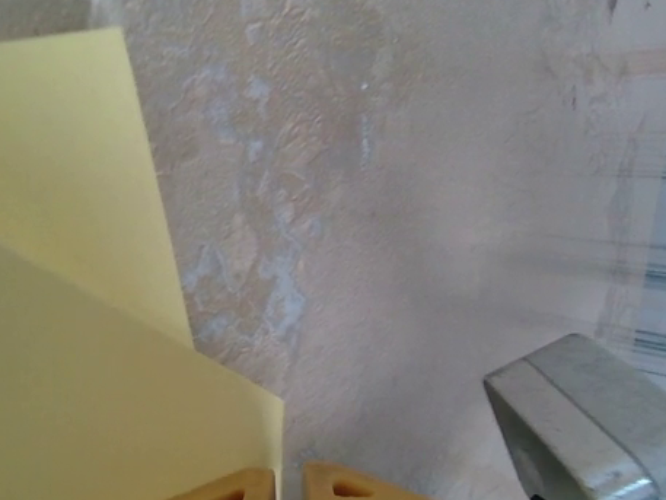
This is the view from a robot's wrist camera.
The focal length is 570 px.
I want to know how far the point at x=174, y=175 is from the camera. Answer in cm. 8.9 centimeters
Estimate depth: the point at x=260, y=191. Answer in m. 0.106 meters
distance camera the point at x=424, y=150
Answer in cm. 15.9 centimeters
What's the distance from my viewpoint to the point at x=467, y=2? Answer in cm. 16.9 centimeters
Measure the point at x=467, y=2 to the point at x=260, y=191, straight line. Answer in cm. 10.0 centimeters
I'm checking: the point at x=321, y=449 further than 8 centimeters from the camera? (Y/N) Y
